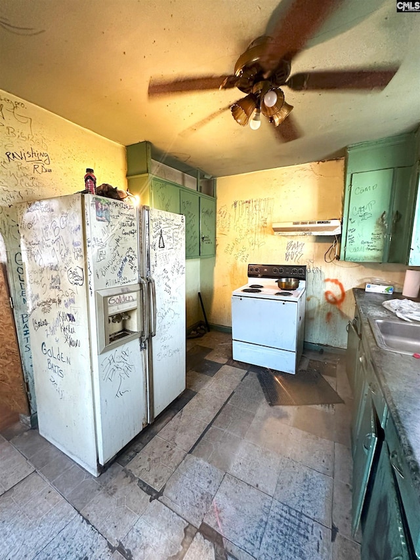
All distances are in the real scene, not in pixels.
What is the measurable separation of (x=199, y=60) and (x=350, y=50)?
0.82 metres

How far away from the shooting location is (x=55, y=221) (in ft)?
4.51

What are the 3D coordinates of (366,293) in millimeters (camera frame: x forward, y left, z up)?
(2582, -1775, -153)

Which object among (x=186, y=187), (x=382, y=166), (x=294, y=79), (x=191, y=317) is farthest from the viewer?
(x=191, y=317)

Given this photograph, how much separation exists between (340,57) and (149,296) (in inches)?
72.5

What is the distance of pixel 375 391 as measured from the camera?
3.48ft

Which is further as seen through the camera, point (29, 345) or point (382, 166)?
point (382, 166)

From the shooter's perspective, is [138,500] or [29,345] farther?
[29,345]

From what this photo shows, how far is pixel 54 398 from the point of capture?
161 cm

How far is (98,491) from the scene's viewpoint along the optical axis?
1359 mm

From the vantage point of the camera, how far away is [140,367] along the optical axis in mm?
1692

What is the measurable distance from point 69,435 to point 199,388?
1158 mm

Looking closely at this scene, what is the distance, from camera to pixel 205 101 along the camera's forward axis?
1680 mm

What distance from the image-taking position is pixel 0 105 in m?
1.57

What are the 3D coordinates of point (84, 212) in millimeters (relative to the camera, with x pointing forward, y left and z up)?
(1255, 689, 374)

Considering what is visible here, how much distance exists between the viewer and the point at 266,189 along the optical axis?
10.6ft

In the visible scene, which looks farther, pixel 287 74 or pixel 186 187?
pixel 186 187

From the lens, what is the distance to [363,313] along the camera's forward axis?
188cm

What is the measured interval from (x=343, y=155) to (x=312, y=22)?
199 cm

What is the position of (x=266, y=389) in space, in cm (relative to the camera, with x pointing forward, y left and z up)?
(233, -58, -112)

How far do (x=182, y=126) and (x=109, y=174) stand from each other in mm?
888

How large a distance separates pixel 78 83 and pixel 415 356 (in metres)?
2.60

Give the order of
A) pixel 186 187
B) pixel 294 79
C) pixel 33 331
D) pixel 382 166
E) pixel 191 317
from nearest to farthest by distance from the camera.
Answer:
pixel 294 79
pixel 33 331
pixel 382 166
pixel 186 187
pixel 191 317
